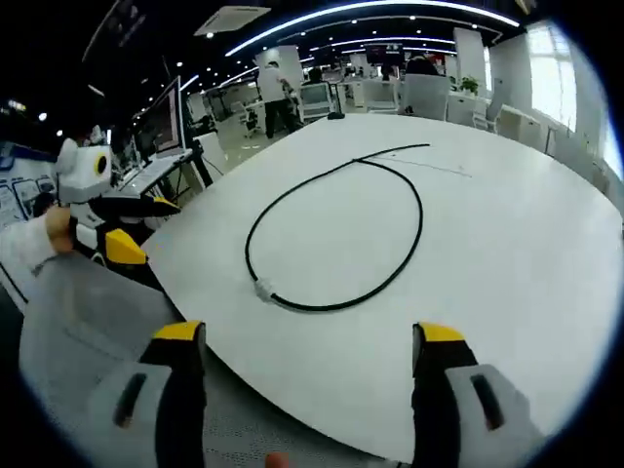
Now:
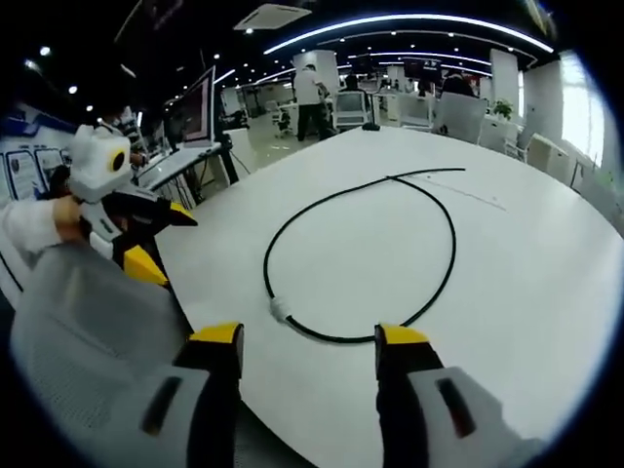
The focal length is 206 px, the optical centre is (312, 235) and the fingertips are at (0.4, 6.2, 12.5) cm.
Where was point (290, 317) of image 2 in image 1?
[274, 294]
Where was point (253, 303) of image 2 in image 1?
[238, 288]
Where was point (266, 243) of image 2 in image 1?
[245, 234]
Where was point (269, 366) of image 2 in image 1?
[260, 342]
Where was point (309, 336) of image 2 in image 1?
[295, 310]
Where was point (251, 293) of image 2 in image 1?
[235, 280]
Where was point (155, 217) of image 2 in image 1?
[140, 216]
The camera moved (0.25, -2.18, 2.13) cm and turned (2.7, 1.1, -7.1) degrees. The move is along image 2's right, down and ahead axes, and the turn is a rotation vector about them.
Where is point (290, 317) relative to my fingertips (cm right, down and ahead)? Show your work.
In image 1: (274, 294)
Lens distortion: too large to triangulate
Depth ~ 24.3 cm
Right of the camera ~ -2.7 cm
Down from the camera ~ 10.3 cm
From the fingertips = (right, down, depth) - fingertips = (-2.7, 10.3, 24.3) - (0.4, 6.2, 12.5) = (-3.1, 4.1, 11.8) cm
Between the fingers? no
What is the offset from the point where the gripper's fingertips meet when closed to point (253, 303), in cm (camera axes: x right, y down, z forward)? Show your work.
In image 1: (238, 288)
Lens distortion: too large to triangulate
Depth ~ 27.0 cm
Right of the camera ~ -8.3 cm
Down from the camera ~ 9.7 cm
From the fingertips = (right, down, depth) - fingertips = (-8.3, 9.7, 27.0) - (0.4, 6.2, 12.5) = (-8.7, 3.5, 14.5) cm
Between the fingers? no
